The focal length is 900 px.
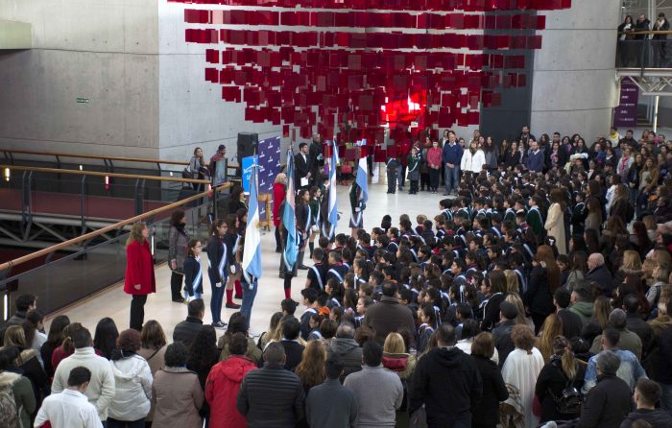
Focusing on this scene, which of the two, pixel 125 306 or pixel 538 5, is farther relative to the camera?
pixel 125 306

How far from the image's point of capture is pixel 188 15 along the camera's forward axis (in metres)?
6.71

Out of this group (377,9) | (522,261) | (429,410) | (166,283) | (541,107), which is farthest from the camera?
(541,107)

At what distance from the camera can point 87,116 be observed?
19.7 metres

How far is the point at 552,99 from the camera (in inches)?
973

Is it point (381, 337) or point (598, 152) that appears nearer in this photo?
point (381, 337)

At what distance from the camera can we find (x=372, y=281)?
30.7 ft

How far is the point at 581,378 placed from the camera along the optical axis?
6.72 meters

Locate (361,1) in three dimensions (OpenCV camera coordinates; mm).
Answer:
(144, -1206, 5117)

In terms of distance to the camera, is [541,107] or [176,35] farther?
[541,107]

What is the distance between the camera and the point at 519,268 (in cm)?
1041

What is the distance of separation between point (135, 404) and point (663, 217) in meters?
8.81

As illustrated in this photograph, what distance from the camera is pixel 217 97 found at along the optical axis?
842 inches

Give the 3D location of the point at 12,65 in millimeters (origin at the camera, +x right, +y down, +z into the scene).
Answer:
(-7152, -3284, 19969)

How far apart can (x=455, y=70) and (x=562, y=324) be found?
2.46 m

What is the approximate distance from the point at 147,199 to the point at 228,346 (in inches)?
440

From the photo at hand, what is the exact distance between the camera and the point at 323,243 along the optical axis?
11.4 m

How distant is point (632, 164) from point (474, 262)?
351 inches

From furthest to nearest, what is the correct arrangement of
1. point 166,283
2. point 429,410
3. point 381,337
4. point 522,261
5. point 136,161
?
1. point 136,161
2. point 166,283
3. point 522,261
4. point 381,337
5. point 429,410

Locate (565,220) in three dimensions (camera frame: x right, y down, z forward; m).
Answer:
(3.67, 0.10, 14.41)

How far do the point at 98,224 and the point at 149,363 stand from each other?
10.6m

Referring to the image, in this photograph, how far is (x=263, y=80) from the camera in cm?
640

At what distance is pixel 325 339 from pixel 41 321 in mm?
2449
